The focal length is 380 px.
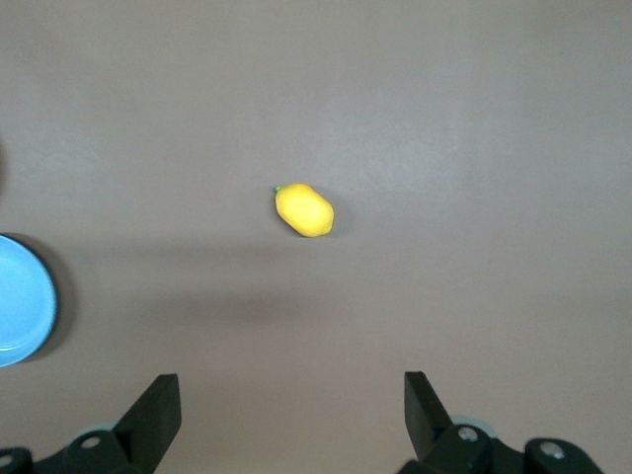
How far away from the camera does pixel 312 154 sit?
0.541 meters

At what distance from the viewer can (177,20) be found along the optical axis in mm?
521

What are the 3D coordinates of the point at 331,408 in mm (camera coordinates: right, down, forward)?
(20, 259, 581)

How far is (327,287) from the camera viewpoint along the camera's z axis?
56.1 cm

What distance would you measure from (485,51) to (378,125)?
0.589 feet

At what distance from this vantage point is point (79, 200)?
546 mm

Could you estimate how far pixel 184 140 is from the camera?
1.766 ft

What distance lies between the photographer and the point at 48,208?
0.547 metres

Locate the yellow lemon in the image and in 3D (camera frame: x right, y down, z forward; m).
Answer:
(305, 210), at (-0.016, -0.035, 0.490)

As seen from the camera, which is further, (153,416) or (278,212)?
(278,212)

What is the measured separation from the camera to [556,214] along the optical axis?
55.2cm

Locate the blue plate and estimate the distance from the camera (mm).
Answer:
(20, 312), 552 mm

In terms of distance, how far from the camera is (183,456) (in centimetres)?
58.8

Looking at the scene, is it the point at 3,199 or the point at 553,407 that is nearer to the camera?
the point at 3,199

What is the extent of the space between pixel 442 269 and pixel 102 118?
532 millimetres

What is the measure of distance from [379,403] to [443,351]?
0.126 m

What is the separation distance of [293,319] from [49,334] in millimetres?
366

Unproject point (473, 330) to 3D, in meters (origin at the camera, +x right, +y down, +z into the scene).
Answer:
(0.232, 0.137, 0.569)

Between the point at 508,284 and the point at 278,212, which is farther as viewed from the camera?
the point at 508,284
